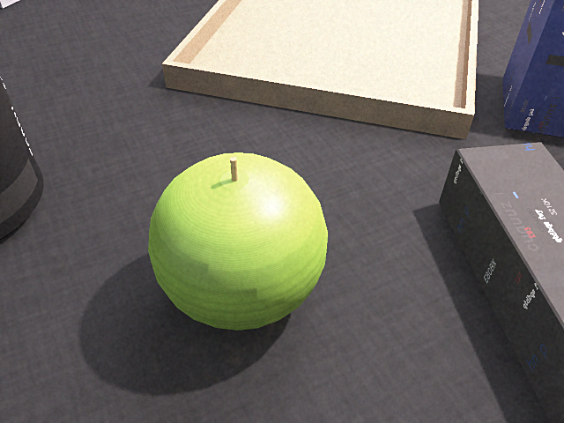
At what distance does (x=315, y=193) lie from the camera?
0.29 m

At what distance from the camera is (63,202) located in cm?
28.2

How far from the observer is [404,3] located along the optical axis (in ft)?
1.51

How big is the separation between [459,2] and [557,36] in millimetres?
202

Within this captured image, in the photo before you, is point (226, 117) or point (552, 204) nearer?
point (552, 204)

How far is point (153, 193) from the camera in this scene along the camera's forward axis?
0.944 ft

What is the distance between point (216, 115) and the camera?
1.122 ft

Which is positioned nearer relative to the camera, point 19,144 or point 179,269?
point 179,269

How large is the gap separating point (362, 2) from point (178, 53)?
19.5cm

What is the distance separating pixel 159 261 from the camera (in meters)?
0.19

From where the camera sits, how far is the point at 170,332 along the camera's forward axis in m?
0.23

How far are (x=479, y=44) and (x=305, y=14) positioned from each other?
14.8cm

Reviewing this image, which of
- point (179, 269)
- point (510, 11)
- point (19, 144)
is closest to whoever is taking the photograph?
point (179, 269)

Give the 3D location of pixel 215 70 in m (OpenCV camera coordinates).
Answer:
(-0.045, -0.096, 0.347)

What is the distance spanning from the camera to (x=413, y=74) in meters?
0.38

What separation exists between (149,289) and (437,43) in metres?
0.30

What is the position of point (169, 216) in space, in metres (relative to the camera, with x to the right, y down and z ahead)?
(-0.042, 0.002, 0.192)

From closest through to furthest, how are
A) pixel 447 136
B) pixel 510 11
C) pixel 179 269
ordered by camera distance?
pixel 179 269, pixel 447 136, pixel 510 11

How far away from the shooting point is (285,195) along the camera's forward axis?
0.634 ft

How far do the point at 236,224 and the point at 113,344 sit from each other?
0.09 m

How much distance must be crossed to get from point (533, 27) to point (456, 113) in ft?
0.23

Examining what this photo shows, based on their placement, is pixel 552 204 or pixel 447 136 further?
pixel 447 136

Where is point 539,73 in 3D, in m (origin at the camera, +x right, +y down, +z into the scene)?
(0.154, -0.082, 0.304)
